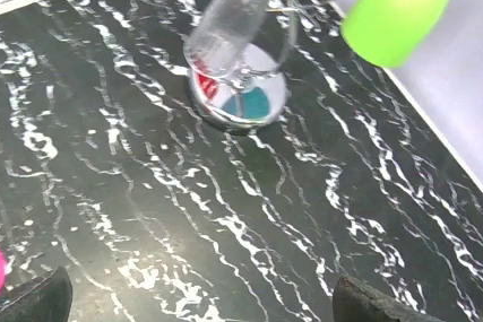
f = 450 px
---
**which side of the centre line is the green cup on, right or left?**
Right.

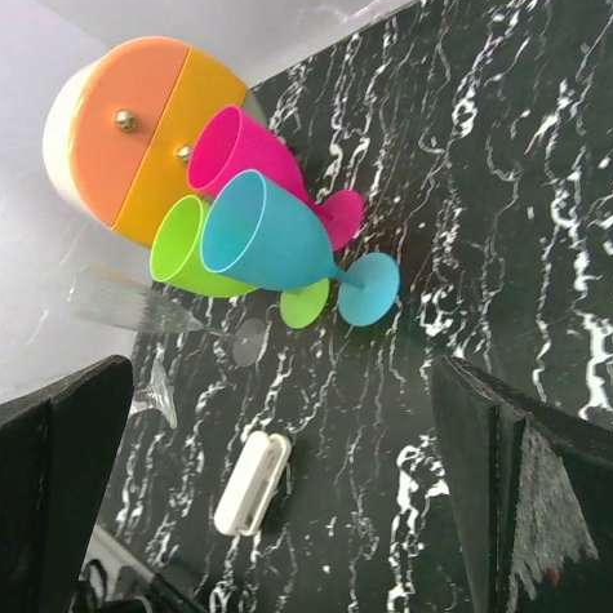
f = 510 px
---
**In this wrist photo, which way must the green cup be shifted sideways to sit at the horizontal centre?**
Right.

